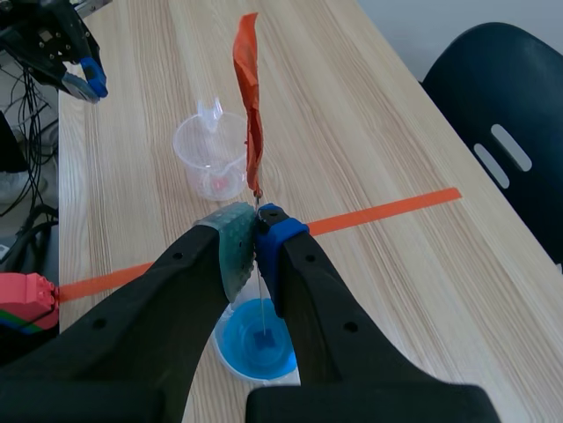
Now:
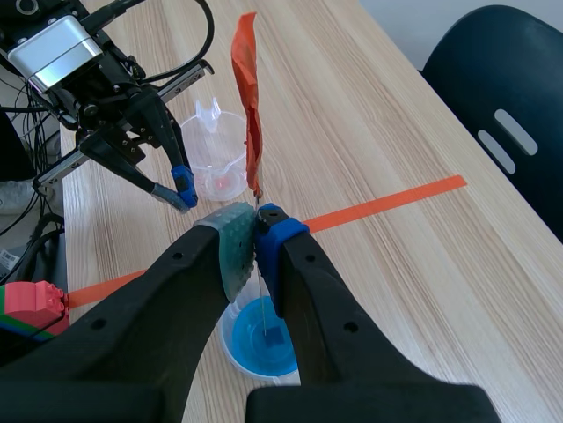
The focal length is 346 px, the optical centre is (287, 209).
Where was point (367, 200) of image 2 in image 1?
[363, 207]
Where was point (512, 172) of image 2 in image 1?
[506, 186]
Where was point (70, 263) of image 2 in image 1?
[63, 257]
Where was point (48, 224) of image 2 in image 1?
[40, 215]
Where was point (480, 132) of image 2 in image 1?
[477, 146]
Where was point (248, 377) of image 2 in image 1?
[238, 379]
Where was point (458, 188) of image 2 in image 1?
[453, 200]
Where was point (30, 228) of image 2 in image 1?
[21, 219]
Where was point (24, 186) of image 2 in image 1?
[16, 176]
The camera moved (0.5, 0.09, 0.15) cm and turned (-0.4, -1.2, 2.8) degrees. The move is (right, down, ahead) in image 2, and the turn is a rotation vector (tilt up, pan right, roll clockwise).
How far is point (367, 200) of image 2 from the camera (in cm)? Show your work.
Same point in image 1: (363, 207)
Lens distortion: small
Without the rotation = (363, 207) rotated by (0.4, 1.2, -2.8) degrees = (370, 201)
Parallax in x = 370 − 367 = 3 px, too small to triangulate
Estimated depth ≈ 47.5 cm
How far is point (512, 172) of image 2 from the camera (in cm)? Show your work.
Same point in image 1: (506, 186)
Lens distortion: small
Without the rotation = (506, 186) rotated by (0.4, 1.2, -2.8) degrees = (515, 172)
Parallax in x = 515 − 512 = 3 px, too small to triangulate
Estimated depth ≈ 66.4 cm
